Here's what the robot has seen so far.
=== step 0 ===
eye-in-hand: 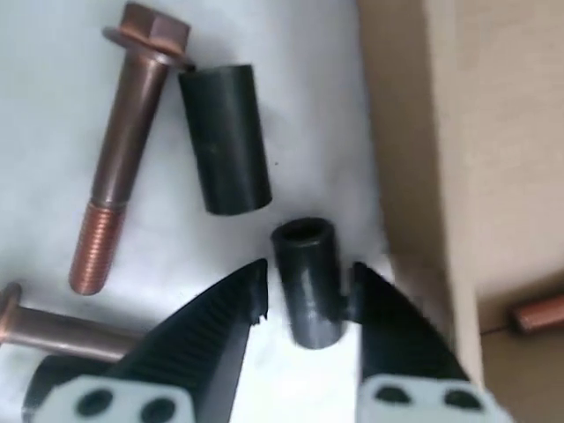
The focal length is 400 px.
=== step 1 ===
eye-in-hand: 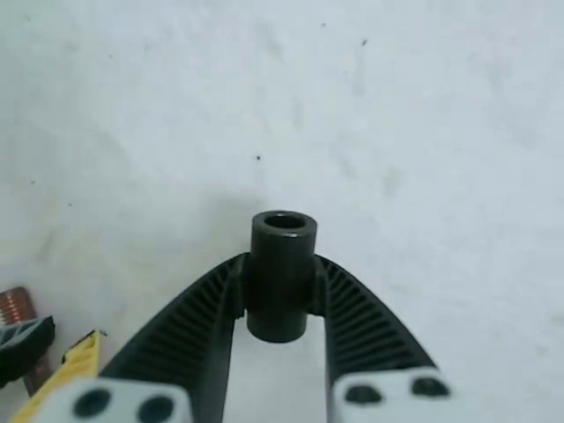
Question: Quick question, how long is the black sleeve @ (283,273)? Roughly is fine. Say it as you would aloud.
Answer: Four centimetres

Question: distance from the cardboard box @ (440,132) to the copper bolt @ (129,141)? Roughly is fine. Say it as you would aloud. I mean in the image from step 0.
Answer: Seven centimetres

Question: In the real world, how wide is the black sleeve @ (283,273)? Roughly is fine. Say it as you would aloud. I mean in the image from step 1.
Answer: Two centimetres

